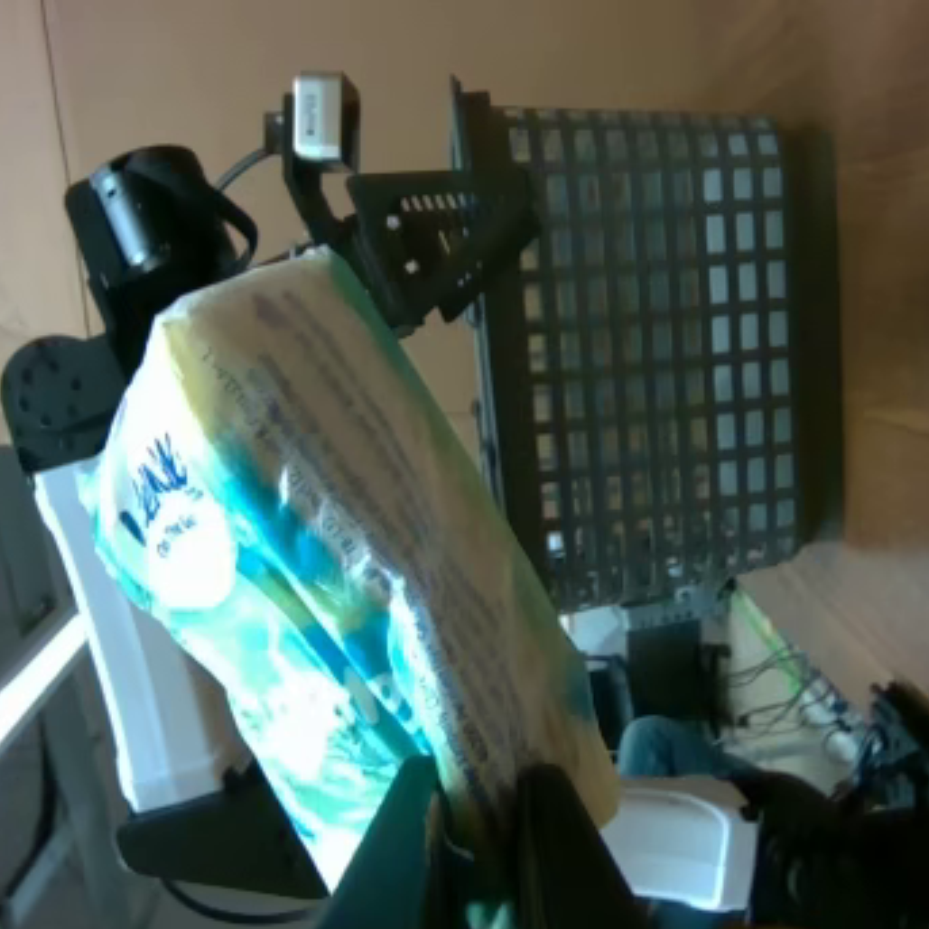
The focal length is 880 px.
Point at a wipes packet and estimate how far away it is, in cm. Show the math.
Position in the image: (304, 537)
Endpoints: (163, 314), (499, 842)
Size in pixels = sqrt((499 - 163)^2 + (842 - 314)^2) = 626 px
Real size ≈ 6.1 cm
Distance = focal length * real size / size in pixels = 880 * 6.1 / 626 = 8.6 cm
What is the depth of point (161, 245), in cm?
41.8
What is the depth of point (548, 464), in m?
0.620
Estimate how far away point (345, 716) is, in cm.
9.4
